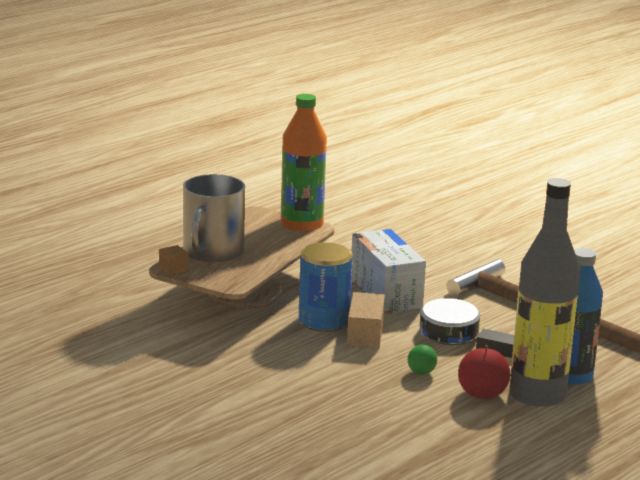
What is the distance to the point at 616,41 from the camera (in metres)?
3.659

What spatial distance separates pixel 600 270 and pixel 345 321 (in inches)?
18.25

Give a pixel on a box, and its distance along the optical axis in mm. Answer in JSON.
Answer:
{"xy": [388, 269], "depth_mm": 2283}

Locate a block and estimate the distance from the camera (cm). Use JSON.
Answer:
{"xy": [173, 260], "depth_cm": 222.8}

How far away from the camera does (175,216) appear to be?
2621 mm

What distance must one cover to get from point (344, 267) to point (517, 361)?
294 millimetres

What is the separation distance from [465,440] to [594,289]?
27.6 centimetres

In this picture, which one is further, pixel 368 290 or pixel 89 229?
pixel 89 229

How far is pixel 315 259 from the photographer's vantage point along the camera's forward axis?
2.214 m

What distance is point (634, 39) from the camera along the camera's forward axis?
3680mm

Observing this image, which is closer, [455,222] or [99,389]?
[99,389]

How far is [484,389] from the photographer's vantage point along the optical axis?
205.9 centimetres

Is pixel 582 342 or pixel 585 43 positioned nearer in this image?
pixel 582 342

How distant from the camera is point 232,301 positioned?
2316mm

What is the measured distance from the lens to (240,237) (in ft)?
7.526

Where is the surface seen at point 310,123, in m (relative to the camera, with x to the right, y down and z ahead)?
(-0.014, -0.172, 2.344)

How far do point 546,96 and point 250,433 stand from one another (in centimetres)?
149.6

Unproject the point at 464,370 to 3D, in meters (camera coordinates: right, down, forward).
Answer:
(0.189, 0.170, 2.068)

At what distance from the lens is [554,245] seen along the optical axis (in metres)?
2.002
